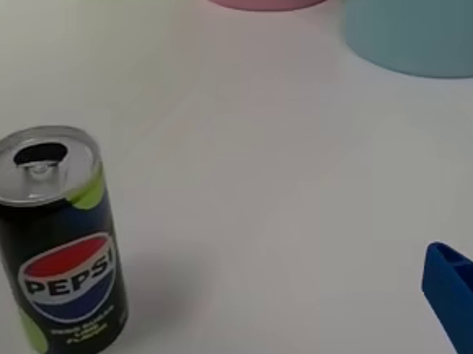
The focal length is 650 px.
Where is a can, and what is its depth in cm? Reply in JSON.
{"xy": [49, 207], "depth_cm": 25.2}
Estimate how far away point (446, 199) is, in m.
0.378
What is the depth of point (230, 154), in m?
0.428
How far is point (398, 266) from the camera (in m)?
0.337
